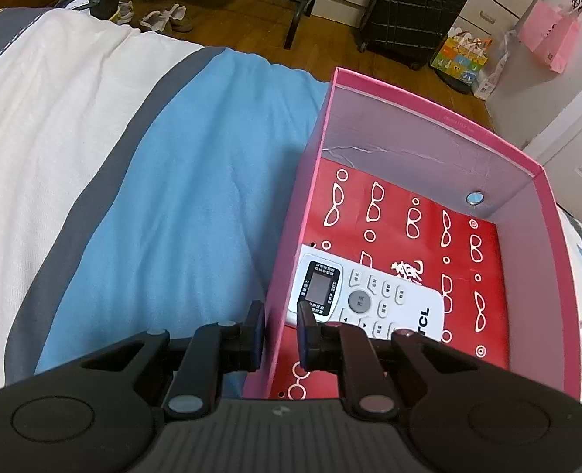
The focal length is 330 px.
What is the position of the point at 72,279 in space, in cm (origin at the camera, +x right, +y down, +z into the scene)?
(-15.5, 3.1, 19.2)

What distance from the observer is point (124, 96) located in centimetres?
27.7

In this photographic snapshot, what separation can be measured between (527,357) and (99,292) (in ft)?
1.067

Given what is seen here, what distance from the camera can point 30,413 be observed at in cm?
4.2

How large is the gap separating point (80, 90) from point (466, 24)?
1.681 meters

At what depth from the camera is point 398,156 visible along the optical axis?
0.854ft

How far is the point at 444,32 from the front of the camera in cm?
110.0

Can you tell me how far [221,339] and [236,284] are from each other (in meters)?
0.132

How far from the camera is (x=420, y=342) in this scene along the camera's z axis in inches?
3.41

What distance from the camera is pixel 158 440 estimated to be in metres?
0.046

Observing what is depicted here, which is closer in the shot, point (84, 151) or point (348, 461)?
point (348, 461)

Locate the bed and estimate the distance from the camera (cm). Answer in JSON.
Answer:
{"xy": [57, 148], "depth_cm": 23.0}

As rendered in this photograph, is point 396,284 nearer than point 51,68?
Yes

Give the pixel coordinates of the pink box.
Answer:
[301,235]

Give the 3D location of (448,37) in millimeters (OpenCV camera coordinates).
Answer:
(766, -945, 1214)

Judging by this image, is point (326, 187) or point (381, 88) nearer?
point (381, 88)

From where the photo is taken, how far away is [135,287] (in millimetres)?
205

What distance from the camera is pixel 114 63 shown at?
0.297 m

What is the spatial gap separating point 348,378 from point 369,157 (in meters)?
0.228
